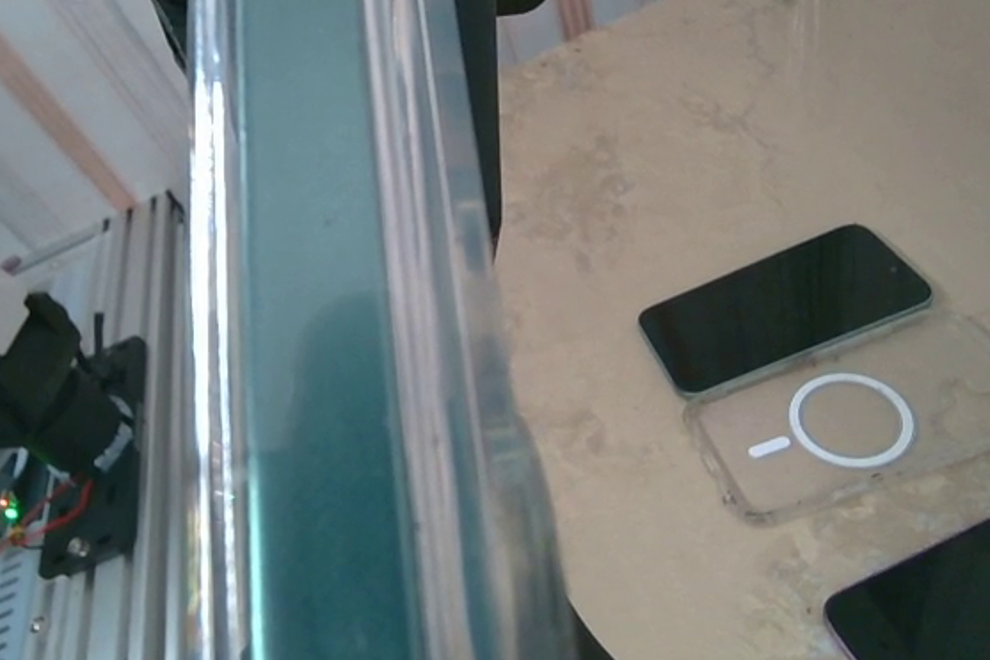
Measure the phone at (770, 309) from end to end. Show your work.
Actual size ~ 14.7 cm
Endpoints: (657, 354), (902, 259)
Size in the image = sqrt((902 - 657)**2 + (354 - 259)**2) = 263 px
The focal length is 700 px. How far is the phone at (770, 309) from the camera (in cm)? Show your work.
Depth = focal length * actual size / size in the image = 700 * 14.7 / 263 = 39.1 cm
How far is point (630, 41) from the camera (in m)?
0.643
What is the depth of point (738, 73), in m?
0.561
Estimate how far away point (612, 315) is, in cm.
45.3
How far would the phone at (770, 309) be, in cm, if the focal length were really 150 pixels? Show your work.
Depth = focal length * actual size / size in the image = 150 * 14.7 / 263 = 8.4 cm
